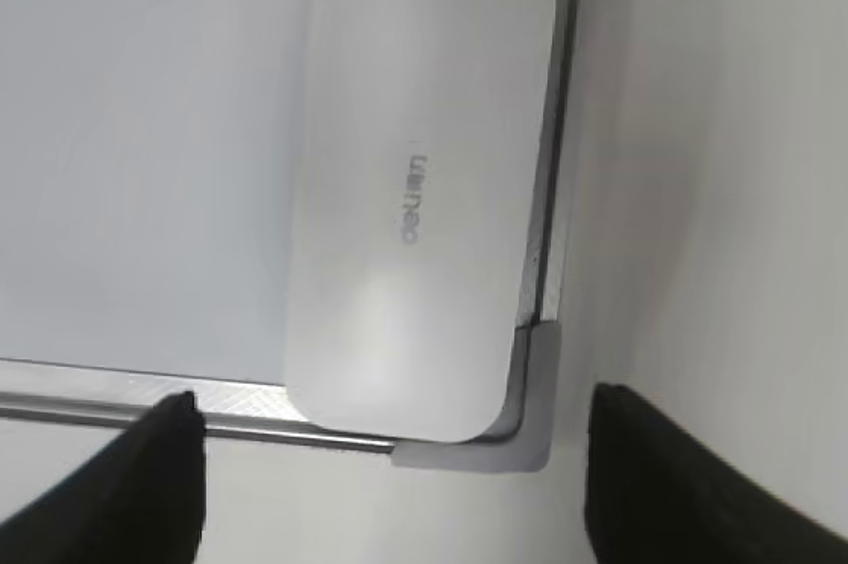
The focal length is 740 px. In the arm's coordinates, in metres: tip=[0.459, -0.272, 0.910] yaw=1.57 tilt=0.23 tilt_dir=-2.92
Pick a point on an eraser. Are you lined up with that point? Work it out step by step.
Eraser: pixel (419, 199)
Going straight down, the gripper lands at: (402, 306)
Offset right in the picture ≈ 0.005 m
Offset up in the picture ≈ 0.030 m
Picture right, in the arm's axes = (cos(yaw), sin(yaw)) = (cos(1.57), sin(1.57)) = (0.001, 1.000)
Picture up, in the arm's axes = (-sin(yaw), cos(yaw)) = (-1.000, 0.001)
Move = offset right × picture right + offset up × picture up = 0.005 × (0.001, 1.000) + 0.030 × (-1.000, 0.001) = (-0.030, 0.005) m
Goal = tip + move = (0.459, -0.272) + (-0.030, 0.005) = (0.429, -0.267) m
Distance to move = √((-0.030)² + 0.005²) = 0.030 m
Lined up (within 0.02 m)? 0.030 ≥ 0.02, so no
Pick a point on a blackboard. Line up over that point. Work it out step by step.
Blackboard: pixel (94, 147)
Going straight down, the gripper lands at: (402, 306)
Offset right in the picture ≈ -0.094 m
Offset up in the picture ≈ 0.044 m
Picture right, in the arm's axes = (cos(yaw), sin(yaw)) = (cos(1.57), sin(1.57)) = (0.001, 1.000)
Picture up, in the arm's axes = (-sin(yaw), cos(yaw)) = (-1.000, 0.001)
Move = offset right × picture right + offset up × picture up = -0.094 × (0.001, 1.000) + 0.044 × (-1.000, 0.001) = (-0.044, -0.094) m
Goal = tip + move = (0.459, -0.272) + (-0.044, -0.094) = (0.415, -0.366) m
Distance to move = √((-0.044)² + (-0.094)²) = 0.104 m
Already lined up (within 0.02 m)? 0.104 ≥ 0.02, so no
